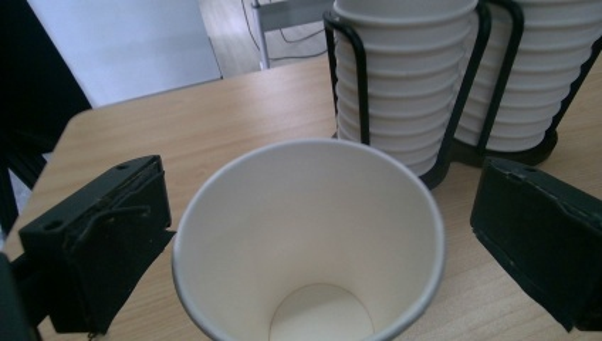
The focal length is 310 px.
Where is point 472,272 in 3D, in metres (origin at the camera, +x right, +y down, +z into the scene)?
(0.109, 0.065, 0.196)

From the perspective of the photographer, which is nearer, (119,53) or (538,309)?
(538,309)

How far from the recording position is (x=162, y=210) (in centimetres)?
8.2

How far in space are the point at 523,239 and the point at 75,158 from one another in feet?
1.289

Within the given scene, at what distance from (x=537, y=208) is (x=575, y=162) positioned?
25.9cm

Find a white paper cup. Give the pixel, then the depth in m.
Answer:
[313, 235], 0.137 m

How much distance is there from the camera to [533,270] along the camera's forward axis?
0.071 metres

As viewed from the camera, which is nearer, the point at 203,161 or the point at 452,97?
the point at 452,97

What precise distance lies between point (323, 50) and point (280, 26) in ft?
1.420

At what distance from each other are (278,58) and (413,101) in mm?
1968

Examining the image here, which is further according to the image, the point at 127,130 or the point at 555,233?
the point at 127,130

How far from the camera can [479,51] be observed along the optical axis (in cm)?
19.0

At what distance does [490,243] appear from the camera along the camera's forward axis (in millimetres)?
83

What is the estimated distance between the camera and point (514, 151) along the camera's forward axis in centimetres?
25.2

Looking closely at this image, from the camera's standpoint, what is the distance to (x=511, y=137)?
0.243 meters

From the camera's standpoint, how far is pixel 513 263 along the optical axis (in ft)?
0.249

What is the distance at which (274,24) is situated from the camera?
170.2 centimetres

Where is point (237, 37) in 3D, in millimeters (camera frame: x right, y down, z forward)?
(-475, -1001, 2312)
